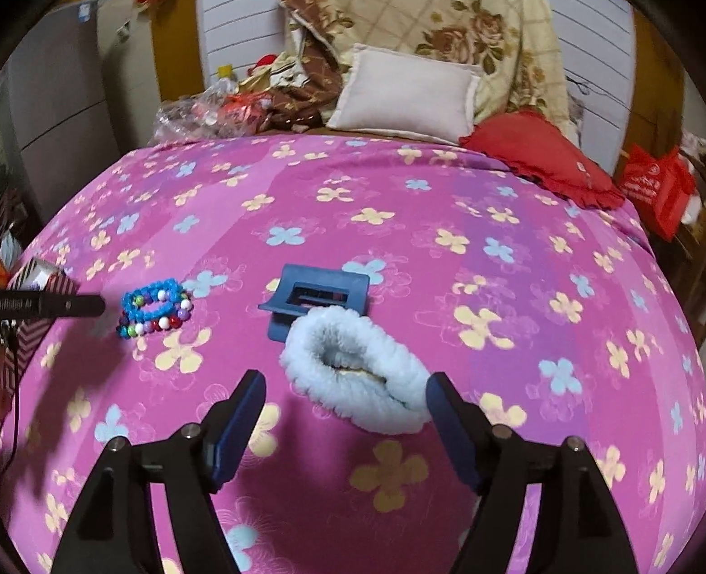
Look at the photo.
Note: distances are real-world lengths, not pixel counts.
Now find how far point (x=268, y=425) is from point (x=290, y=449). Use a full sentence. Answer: In the real scene, point (x=290, y=449) and point (x=268, y=425) are separated by 0.8 inches, point to point.
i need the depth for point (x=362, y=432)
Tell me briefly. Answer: Looking through the camera, point (x=362, y=432) is about 5.5 inches away.
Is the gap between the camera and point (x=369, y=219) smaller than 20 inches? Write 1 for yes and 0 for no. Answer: 1
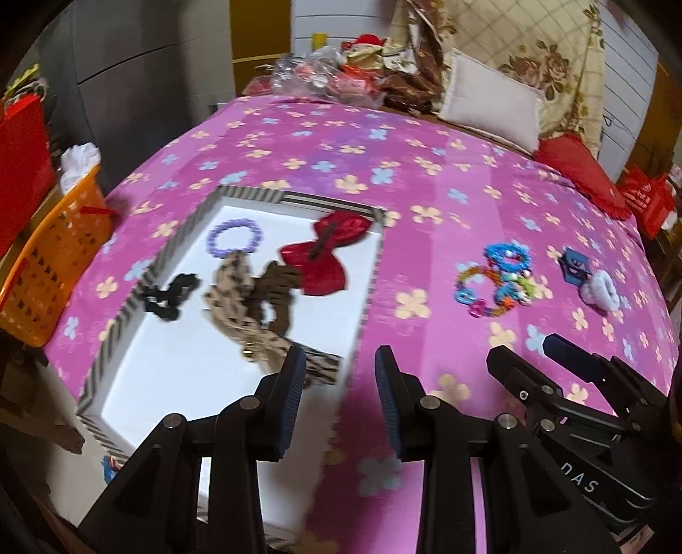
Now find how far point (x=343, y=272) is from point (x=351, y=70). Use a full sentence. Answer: In the real scene, point (x=351, y=70) and point (x=343, y=272) are separated by 34.3 inches, point to point.
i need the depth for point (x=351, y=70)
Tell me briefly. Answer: Looking through the camera, point (x=351, y=70) is about 27.5 inches away.
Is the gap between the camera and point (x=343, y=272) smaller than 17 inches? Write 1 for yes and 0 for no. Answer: 1
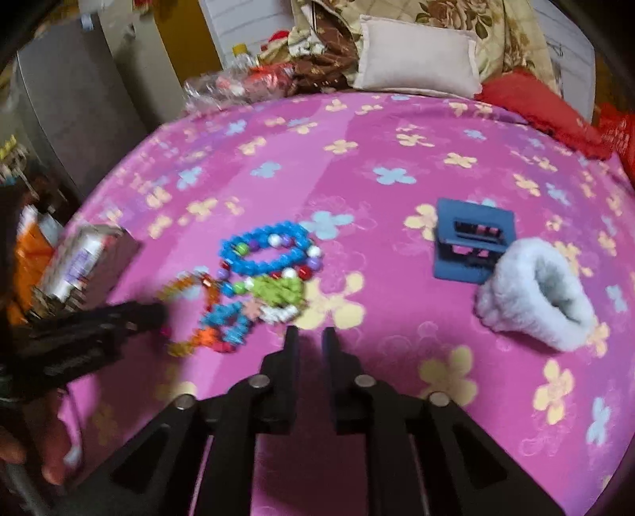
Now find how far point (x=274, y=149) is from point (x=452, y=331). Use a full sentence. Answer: In the real scene, point (x=452, y=331) and point (x=274, y=149) are separated by 11.7 inches, point to point.
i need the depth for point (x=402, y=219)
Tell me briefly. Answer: Looking through the camera, point (x=402, y=219) is about 7.0 inches away.
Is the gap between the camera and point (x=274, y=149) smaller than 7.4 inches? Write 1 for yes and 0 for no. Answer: 0
